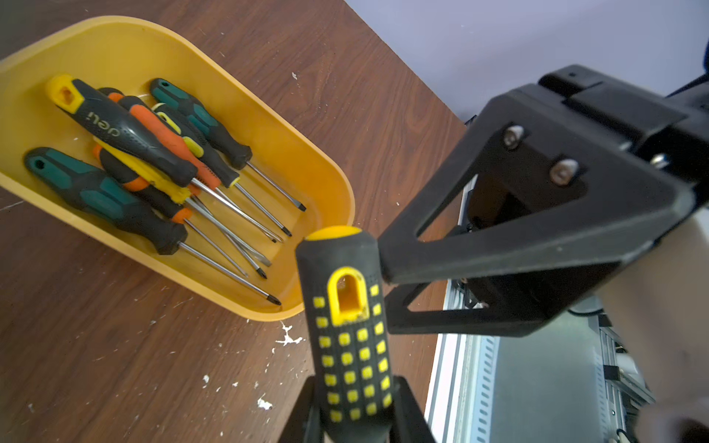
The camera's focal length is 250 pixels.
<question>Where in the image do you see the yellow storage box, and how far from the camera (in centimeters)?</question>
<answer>(x=337, y=180), 27.0 cm</answer>
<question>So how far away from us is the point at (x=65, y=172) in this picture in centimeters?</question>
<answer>18.0 cm</answer>
